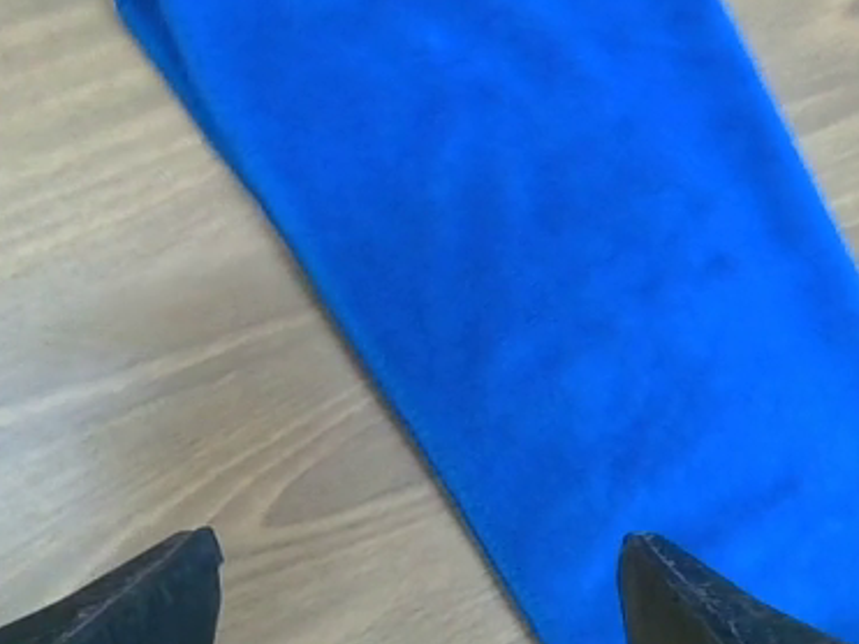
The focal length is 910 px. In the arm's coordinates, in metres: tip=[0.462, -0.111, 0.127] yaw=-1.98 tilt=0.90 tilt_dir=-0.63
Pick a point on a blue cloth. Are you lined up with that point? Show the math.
Blue cloth: at (485, 96)
Going straight down, the gripper lands at: (333, 500)
Offset right in the picture ≈ 0.045 m
Offset up in the picture ≈ 0.115 m
Picture right, in the arm's axes = (cos(yaw), sin(yaw)) = (cos(-1.98), sin(-1.98)) = (-0.398, -0.917)
Picture up, in the arm's axes = (-sin(yaw), cos(yaw)) = (0.917, -0.398)
Move = offset right * picture right + offset up * picture up = 0.045 * (-0.398, -0.917) + 0.115 * (0.917, -0.398) = (0.088, -0.087) m
Goal = tip + move = (0.462, -0.111) + (0.088, -0.087) = (0.550, -0.198) m
Length of the move = sqrt(0.088^2 + (-0.087)^2) = 0.124 m
Lined up (within 0.02 m)? 0.124 >= 0.02, so no
